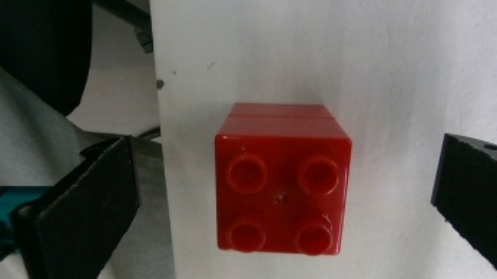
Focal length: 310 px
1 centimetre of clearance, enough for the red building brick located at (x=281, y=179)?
Nope.
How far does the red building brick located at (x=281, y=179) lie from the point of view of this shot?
Roughly 7.2 centimetres.
